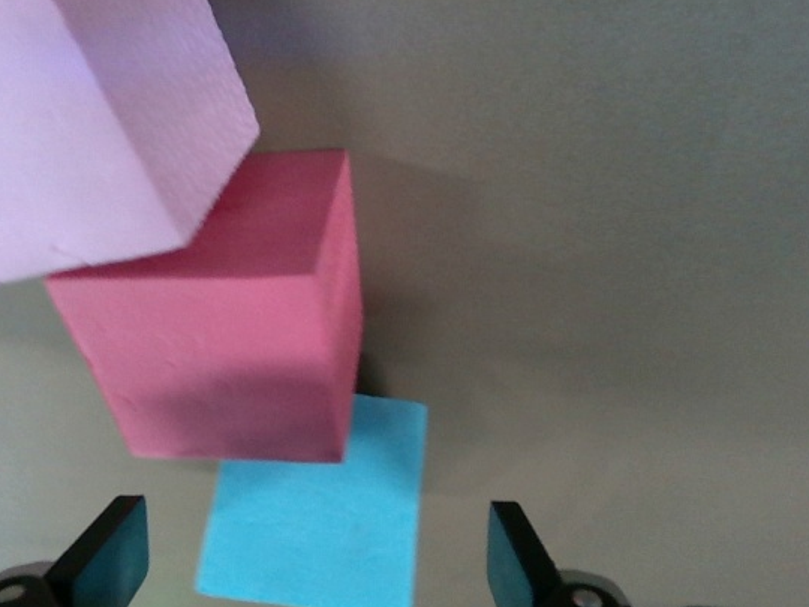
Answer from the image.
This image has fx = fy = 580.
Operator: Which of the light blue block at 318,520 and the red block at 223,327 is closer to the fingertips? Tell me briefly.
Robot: It's the light blue block that's closer.
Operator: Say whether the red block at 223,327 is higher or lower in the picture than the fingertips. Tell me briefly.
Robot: In the picture, the red block at 223,327 appears higher than the fingertips.
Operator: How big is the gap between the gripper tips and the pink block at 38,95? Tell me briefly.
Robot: Around 12.7 cm, I'd say.
